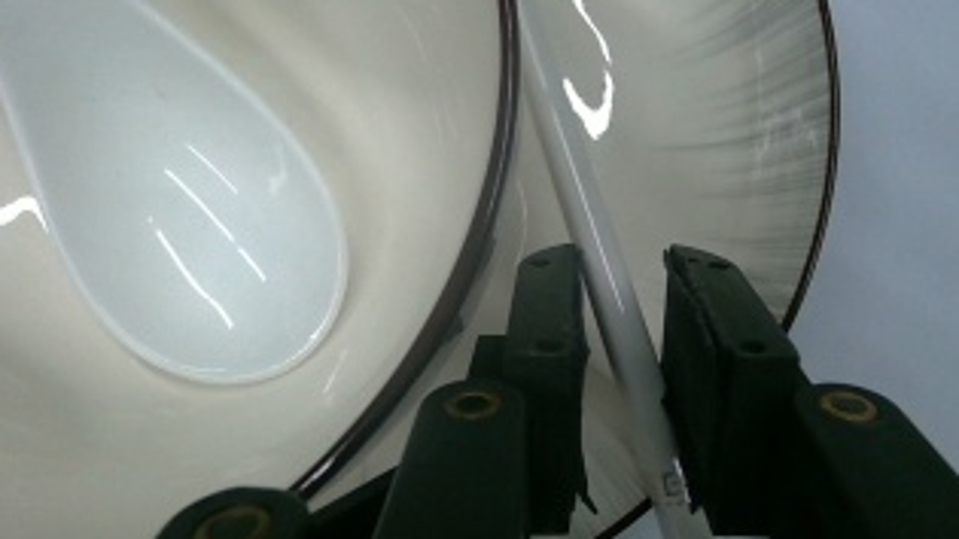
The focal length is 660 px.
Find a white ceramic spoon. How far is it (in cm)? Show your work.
Location: (162, 217)
Endpoints: (31, 182), (228, 73)
Size in the image = sqrt((228 - 31)^2 + (182 - 73)^2) = 225 px
Real size: about 3.5 cm
Distance from the camera = focal length * real size / size in the image = 660 * 3.5 / 225 = 10.3 cm
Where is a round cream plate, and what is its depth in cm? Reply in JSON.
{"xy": [713, 80], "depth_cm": 13.4}
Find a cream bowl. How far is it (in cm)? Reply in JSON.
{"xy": [375, 92], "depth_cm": 12.2}
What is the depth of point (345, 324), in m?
0.116
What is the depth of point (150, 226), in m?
0.108
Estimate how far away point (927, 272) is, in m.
0.145
